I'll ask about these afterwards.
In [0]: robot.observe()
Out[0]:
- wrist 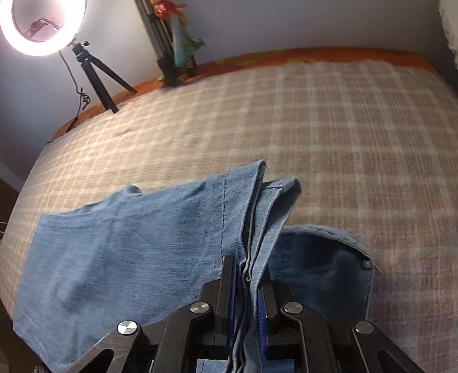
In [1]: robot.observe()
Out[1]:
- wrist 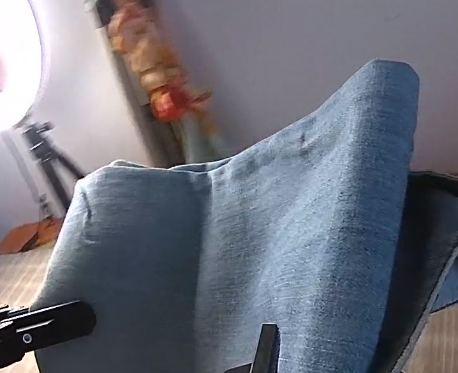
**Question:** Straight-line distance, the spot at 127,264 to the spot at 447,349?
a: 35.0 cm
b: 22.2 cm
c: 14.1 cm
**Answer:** b: 22.2 cm

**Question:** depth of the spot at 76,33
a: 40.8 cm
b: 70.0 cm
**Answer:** a: 40.8 cm

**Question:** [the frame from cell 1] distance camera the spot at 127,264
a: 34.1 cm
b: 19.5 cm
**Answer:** b: 19.5 cm

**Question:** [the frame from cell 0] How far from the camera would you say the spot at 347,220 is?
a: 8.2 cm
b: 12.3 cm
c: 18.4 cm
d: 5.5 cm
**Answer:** c: 18.4 cm

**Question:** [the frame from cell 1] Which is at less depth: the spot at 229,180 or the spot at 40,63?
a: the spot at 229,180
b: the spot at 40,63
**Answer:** a: the spot at 229,180

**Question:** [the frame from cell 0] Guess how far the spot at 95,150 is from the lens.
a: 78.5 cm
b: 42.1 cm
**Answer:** b: 42.1 cm

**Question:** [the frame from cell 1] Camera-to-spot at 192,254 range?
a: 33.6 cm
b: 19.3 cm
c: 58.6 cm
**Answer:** b: 19.3 cm

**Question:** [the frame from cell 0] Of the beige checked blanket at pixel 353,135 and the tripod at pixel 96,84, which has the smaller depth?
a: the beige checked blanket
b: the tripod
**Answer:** a: the beige checked blanket

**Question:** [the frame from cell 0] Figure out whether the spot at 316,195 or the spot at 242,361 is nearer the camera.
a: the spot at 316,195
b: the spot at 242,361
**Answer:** b: the spot at 242,361

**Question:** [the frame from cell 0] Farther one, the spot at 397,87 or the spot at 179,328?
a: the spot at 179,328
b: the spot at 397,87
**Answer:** b: the spot at 397,87

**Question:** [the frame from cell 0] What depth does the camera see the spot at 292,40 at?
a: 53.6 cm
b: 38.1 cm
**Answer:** b: 38.1 cm

